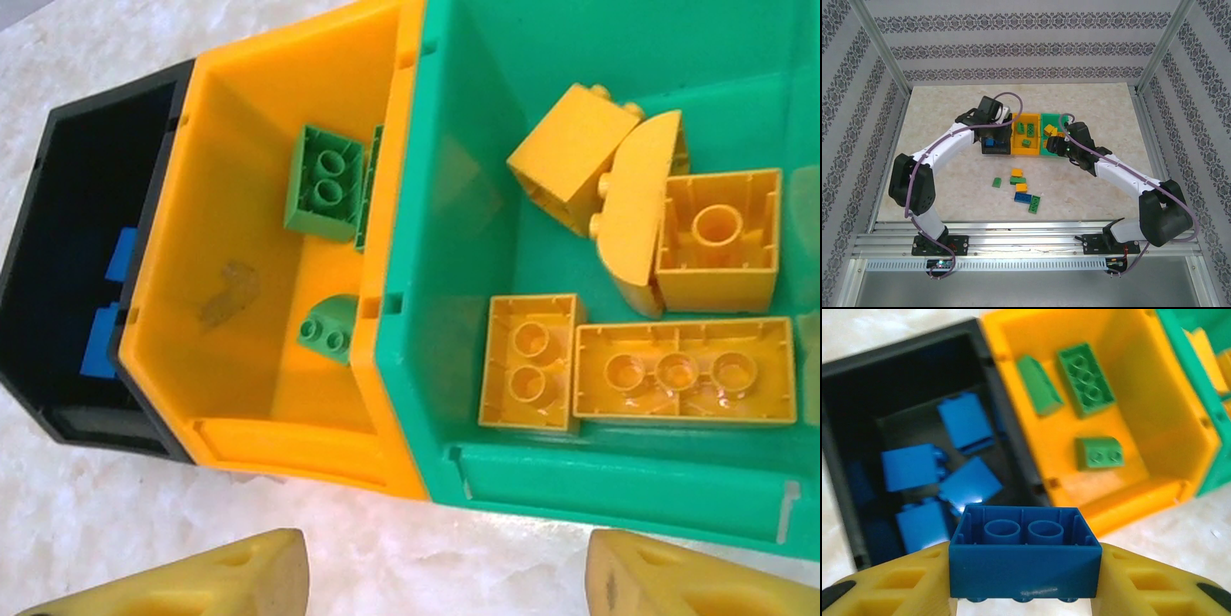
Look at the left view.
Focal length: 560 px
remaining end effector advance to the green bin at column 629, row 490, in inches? approximately 2.2 inches
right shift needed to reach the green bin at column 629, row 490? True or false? true
